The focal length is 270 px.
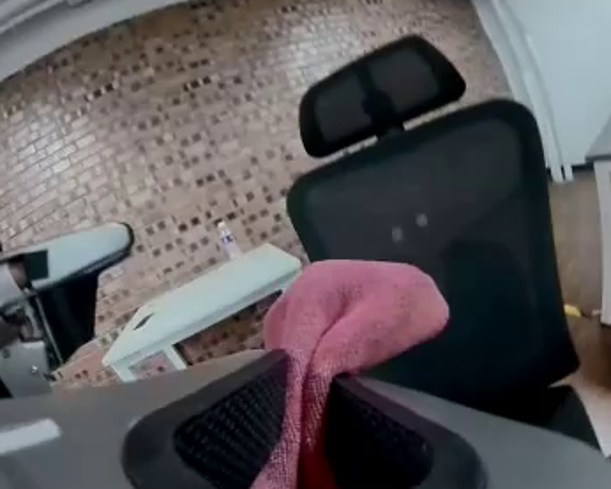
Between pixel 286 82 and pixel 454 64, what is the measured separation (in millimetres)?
1645

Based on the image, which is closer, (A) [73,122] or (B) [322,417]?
(B) [322,417]

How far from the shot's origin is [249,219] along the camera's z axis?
149.1 cm

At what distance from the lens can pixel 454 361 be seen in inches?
17.96

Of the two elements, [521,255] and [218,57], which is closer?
[521,255]

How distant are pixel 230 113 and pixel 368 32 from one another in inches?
49.07

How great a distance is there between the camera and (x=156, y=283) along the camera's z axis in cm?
135.4

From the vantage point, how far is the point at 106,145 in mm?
1182

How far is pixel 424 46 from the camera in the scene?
39.5 cm

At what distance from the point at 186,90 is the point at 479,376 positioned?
1.725m

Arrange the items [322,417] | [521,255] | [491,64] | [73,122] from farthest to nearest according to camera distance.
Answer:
[491,64]
[73,122]
[521,255]
[322,417]

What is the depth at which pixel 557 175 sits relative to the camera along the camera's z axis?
2.102 m

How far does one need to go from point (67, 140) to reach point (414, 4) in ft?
9.269

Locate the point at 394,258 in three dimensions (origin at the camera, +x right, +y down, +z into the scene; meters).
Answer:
(0.174, 0.029, 0.505)

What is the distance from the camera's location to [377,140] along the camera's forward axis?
0.537 meters

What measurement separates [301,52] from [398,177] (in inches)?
58.35

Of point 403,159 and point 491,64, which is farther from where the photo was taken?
point 491,64

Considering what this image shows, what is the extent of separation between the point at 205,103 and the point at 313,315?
5.157 feet

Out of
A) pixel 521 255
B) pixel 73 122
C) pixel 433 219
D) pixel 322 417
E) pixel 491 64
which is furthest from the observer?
pixel 491 64

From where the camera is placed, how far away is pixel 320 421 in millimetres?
102

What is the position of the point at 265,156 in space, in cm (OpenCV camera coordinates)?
(-23.2, -51.0, 147.9)

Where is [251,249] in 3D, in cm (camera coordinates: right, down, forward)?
(-30.8, 3.2, 151.1)

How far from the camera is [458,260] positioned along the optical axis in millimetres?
440
